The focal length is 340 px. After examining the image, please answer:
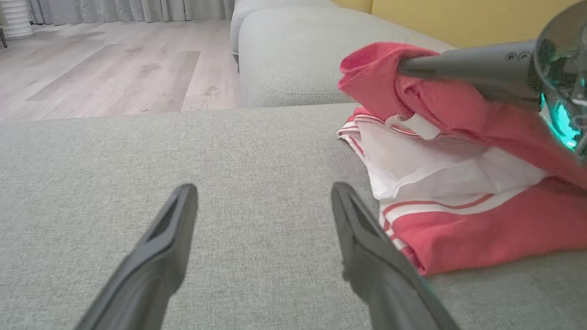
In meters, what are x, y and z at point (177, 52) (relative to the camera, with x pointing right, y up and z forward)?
(-0.777, 0.757, 2.191)

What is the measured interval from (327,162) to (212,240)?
0.422ft

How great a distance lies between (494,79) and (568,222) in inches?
4.64

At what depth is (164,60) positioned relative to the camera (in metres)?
2.031

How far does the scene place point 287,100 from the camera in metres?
0.616

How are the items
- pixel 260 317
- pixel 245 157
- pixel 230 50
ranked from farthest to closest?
pixel 230 50
pixel 245 157
pixel 260 317

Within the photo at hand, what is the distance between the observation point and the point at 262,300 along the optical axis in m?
0.184

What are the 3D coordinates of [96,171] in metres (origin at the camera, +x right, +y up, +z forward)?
(-0.173, -0.005, 0.280)

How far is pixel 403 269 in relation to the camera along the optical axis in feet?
0.241

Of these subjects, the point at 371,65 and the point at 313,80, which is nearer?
the point at 371,65

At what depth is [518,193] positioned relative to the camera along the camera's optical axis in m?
0.241

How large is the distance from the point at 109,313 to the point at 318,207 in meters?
0.196

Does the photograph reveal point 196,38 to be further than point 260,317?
Yes

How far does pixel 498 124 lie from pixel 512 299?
0.341 feet

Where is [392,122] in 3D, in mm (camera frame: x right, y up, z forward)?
(74, 32, 261)

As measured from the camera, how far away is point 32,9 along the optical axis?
3.047 meters

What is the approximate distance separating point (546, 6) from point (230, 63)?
1591mm

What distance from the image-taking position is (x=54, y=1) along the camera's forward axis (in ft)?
10.055

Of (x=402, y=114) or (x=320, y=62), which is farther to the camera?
(x=320, y=62)

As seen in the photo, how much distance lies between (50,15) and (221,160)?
3978 millimetres

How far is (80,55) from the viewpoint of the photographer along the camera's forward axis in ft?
6.891

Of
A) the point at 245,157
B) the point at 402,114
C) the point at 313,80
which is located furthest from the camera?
the point at 313,80

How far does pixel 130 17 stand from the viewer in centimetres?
327.6
